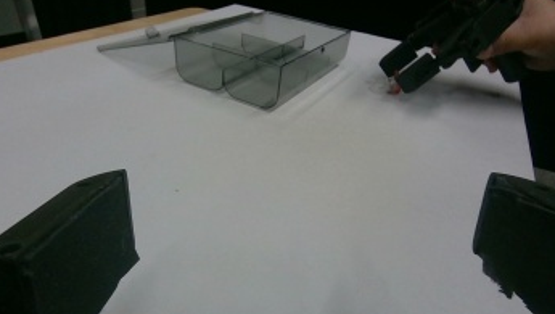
(1) Please tell me whether point <250, 168> or point <370, 55> is farther from the camera.
Solution: point <370, 55>
(2) How far is point <327, 70> away from point <457, 252>?
Solution: 27.5 cm
(3) What is the Euclidean distance between point <50, 61> and point <468, 308>?
Solution: 43.4 cm
(4) How much distance separates the camera from point <468, 308>?
Solution: 17.5 cm
(5) How far away does point <94, 42> sit from the point where this was shot?
Solution: 43.6 cm
(6) Now find how far point <94, 42> is from point <370, 55>.
Solution: 37.0 cm
(7) what is the distance from camera to point <50, 61> minus the distance to point <457, 252>
Solution: 16.6 cm
